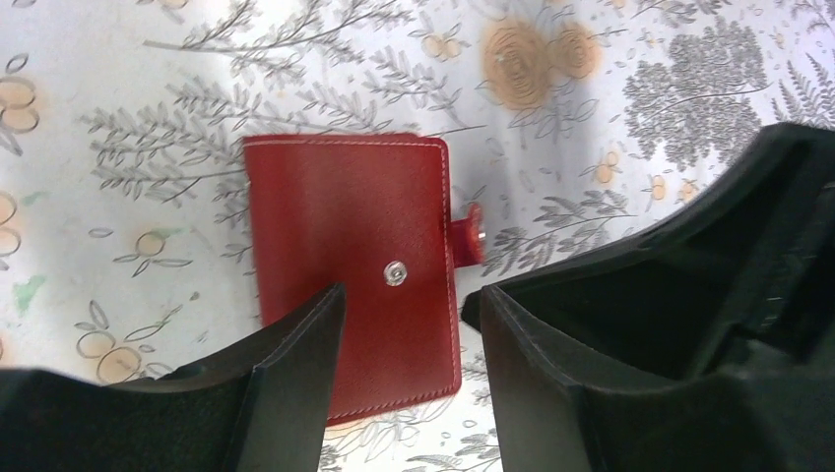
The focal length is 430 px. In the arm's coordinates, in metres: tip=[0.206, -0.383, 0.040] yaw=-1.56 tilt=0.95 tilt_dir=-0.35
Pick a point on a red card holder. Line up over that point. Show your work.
Red card holder: at (349, 192)
Going straight down, the gripper lands at: (393, 288)
Offset right in the image ≈ -0.019 m
Offset up in the image ≈ 0.036 m
Image right, in the arm's axes = (cos(yaw), sin(yaw)) = (cos(-1.56), sin(-1.56)) = (0.011, -1.000)
Image up, in the arm's axes = (-sin(yaw), cos(yaw)) = (1.000, 0.011)
Move = offset right × image right + offset up × image up = -0.019 × (0.011, -1.000) + 0.036 × (1.000, 0.011) = (0.036, 0.019) m
Target = tip + move = (0.206, -0.383) + (0.036, 0.019) = (0.242, -0.364) m
Distance to move = √(0.036² + 0.019²) = 0.041 m
Lined up before moving (within 0.02 m)? 0.041 ≥ 0.02, so no
